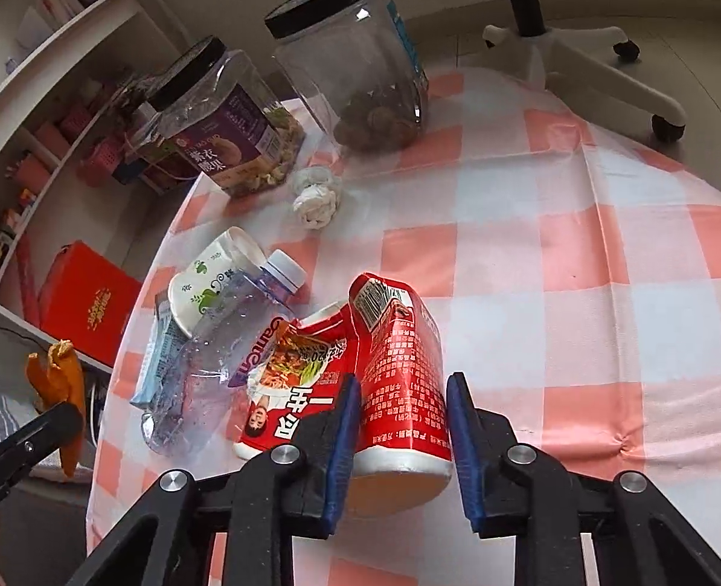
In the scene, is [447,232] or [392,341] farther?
[447,232]

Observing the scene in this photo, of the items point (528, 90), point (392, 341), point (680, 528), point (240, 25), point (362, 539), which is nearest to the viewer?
point (680, 528)

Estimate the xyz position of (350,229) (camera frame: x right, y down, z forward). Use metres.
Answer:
(-0.008, -0.050, 0.293)

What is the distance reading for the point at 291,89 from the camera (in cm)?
118.7

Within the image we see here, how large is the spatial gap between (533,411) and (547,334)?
0.04m

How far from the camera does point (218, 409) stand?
0.28 metres

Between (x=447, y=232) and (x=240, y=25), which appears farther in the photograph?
(x=240, y=25)

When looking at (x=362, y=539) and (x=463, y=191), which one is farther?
(x=463, y=191)

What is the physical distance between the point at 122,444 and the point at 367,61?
440mm

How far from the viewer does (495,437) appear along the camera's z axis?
0.08m

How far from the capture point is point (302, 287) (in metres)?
0.29

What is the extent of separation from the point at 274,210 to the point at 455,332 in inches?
8.99

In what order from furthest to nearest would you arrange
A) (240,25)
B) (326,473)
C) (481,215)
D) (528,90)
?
(240,25) → (528,90) → (481,215) → (326,473)

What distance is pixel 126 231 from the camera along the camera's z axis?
126.8 cm

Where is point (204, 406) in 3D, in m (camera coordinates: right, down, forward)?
(-0.133, 0.094, 0.284)

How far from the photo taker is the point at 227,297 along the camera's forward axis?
0.880 feet

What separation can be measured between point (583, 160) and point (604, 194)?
0.113 feet

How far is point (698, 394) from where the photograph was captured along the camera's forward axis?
0.12 m

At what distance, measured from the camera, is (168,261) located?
43.1cm

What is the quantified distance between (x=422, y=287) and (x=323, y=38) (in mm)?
202

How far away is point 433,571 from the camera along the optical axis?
0.15 meters

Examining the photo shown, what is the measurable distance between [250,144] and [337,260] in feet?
0.52

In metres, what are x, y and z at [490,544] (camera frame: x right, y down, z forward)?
(0.061, 0.127, 0.148)
